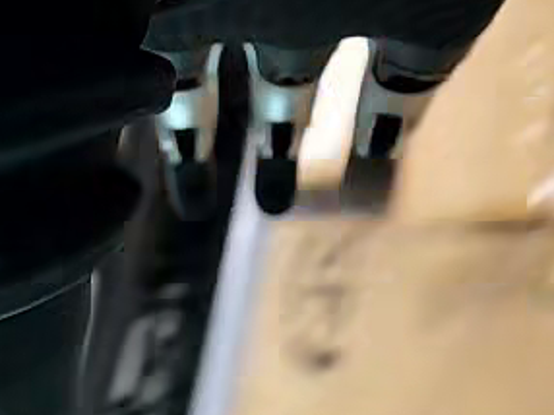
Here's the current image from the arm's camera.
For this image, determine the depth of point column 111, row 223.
68 mm
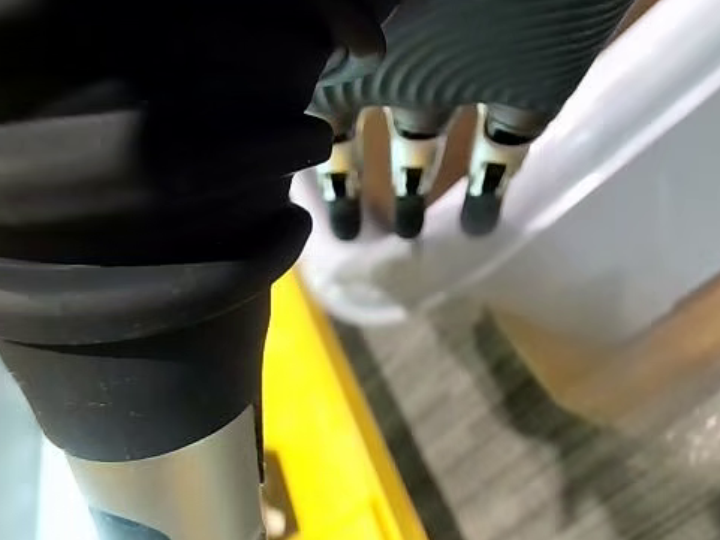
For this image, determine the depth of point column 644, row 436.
492 mm
